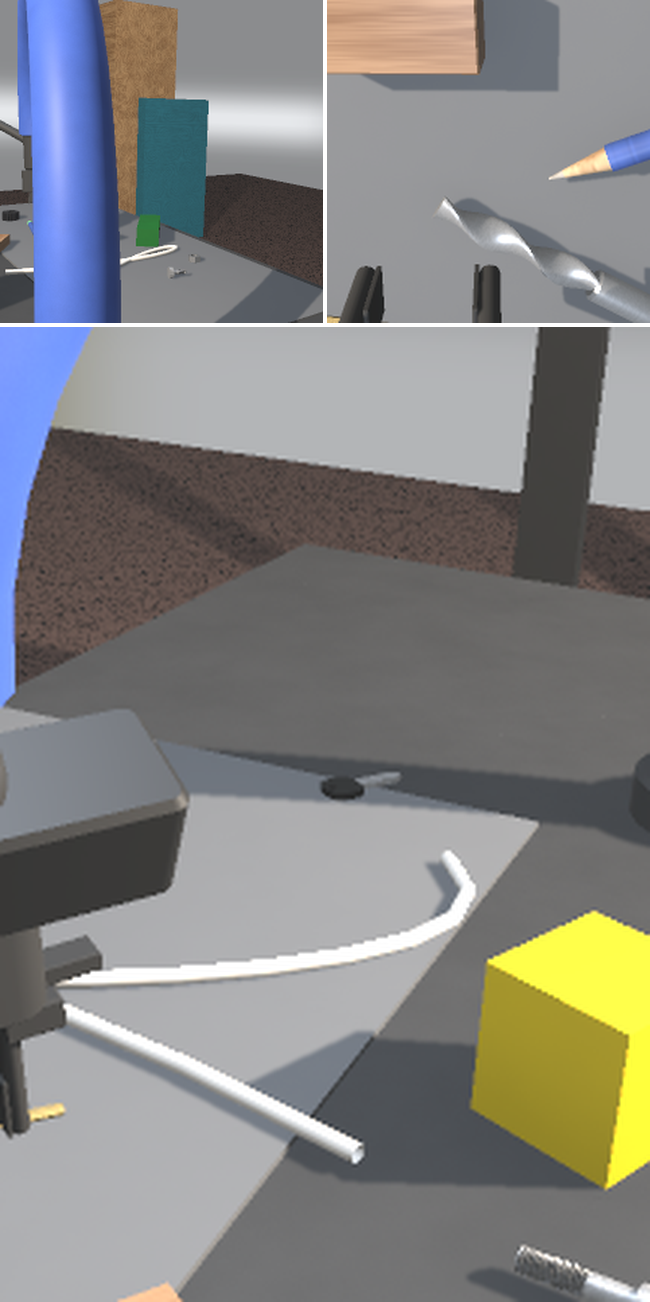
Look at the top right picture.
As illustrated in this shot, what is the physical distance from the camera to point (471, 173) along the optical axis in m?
0.200

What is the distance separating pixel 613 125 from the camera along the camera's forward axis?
0.186 metres

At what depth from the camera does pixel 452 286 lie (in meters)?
0.224

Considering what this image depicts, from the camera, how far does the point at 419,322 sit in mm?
233
